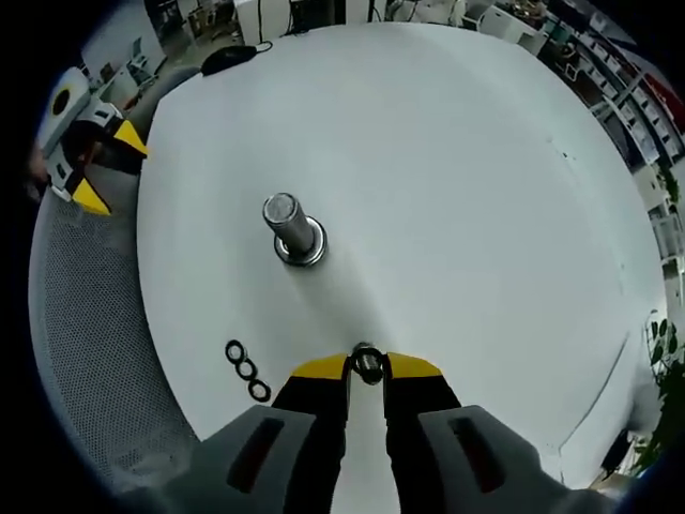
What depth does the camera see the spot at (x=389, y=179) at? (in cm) ~18.4 centimetres
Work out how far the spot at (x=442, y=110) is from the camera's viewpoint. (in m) ~0.213 metres
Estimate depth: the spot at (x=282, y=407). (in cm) ~6.3 centimetres
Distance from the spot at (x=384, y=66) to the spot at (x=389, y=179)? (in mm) ~212 millimetres
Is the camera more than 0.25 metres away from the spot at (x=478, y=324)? no
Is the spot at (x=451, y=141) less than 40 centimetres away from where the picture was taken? yes
